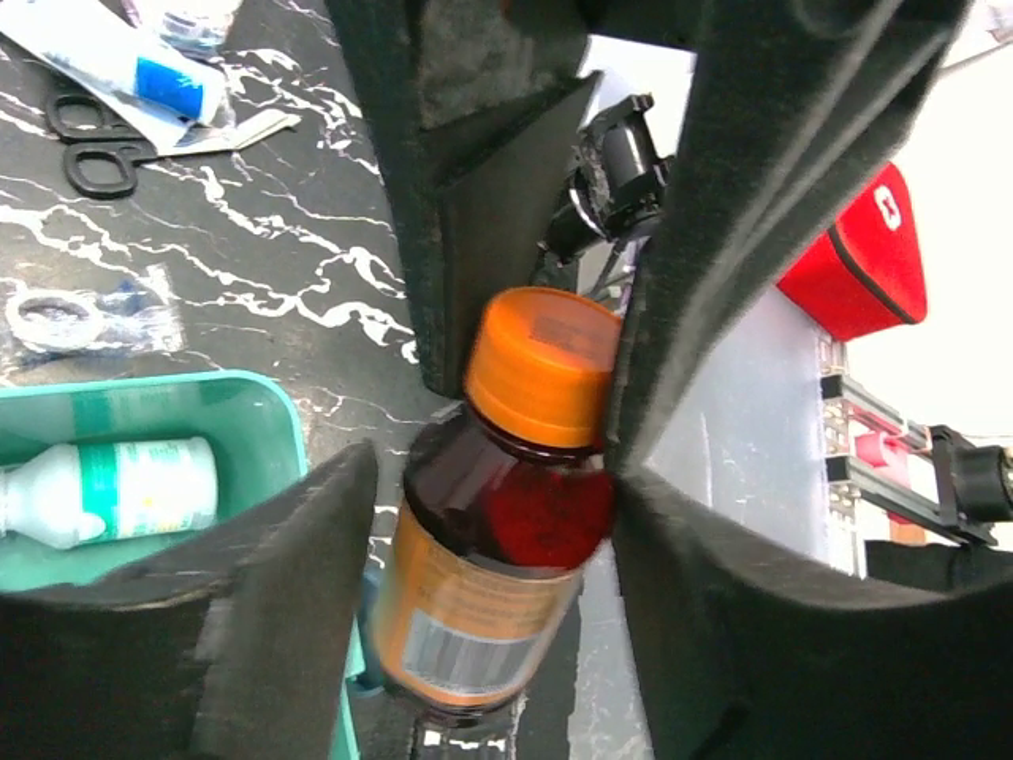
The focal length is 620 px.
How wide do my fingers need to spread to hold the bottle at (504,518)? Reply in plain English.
Best guess: 40 millimetres.
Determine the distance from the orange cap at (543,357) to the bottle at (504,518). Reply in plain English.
Looks like 31 millimetres.
